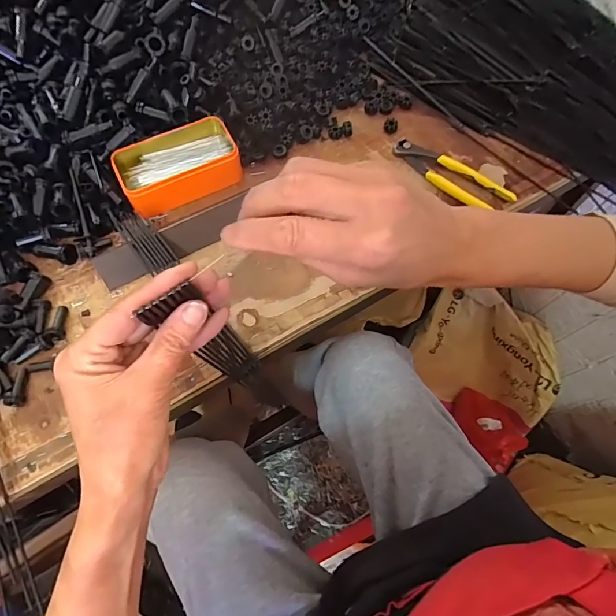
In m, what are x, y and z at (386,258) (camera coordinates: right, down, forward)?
(0.040, -0.025, 0.210)

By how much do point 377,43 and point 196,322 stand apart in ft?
1.855

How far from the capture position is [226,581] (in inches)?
16.25

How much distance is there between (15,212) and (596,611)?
0.599m

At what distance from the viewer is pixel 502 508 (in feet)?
1.656

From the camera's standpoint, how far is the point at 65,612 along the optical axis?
8.93 inches

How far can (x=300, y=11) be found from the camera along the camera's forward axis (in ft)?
2.040

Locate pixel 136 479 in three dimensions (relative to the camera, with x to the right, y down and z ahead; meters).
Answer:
(-0.096, 0.097, 0.231)

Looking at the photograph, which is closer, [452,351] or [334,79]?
[334,79]

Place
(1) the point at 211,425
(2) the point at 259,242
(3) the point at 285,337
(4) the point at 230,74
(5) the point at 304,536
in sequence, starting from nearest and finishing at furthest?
(2) the point at 259,242 < (3) the point at 285,337 < (4) the point at 230,74 < (1) the point at 211,425 < (5) the point at 304,536

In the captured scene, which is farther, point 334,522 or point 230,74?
point 334,522

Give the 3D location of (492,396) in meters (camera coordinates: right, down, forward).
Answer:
(0.480, 0.230, 1.075)

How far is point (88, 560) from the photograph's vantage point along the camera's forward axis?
0.225m

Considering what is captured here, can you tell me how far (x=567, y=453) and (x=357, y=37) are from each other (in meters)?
1.087

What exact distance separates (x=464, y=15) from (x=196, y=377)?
60.5 centimetres

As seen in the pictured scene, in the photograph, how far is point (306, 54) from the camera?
60.1 cm

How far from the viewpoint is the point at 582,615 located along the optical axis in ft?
0.729

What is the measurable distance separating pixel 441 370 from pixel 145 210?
858mm

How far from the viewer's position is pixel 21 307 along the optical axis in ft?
1.475

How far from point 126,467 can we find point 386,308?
847 mm

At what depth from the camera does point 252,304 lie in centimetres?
46.8

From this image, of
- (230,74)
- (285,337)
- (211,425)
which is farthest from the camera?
(211,425)

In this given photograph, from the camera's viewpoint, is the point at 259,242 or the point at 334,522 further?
the point at 334,522
